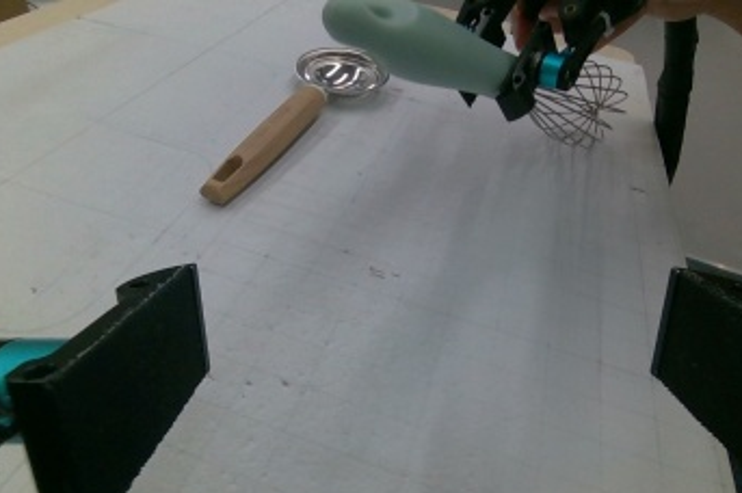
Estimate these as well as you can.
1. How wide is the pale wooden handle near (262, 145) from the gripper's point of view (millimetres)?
20 millimetres
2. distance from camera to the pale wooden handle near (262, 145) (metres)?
0.279 metres
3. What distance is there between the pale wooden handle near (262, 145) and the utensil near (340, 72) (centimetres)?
12.3 centimetres
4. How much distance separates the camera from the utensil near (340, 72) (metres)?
0.366 metres
